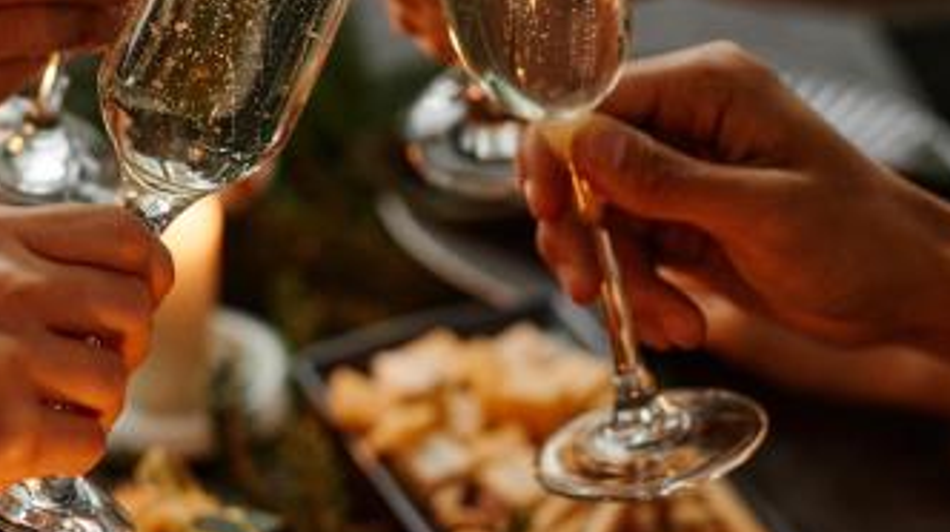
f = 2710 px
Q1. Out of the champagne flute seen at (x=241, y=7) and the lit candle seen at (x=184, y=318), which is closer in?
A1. the champagne flute

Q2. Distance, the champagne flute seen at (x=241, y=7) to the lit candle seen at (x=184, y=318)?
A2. 21.0 centimetres

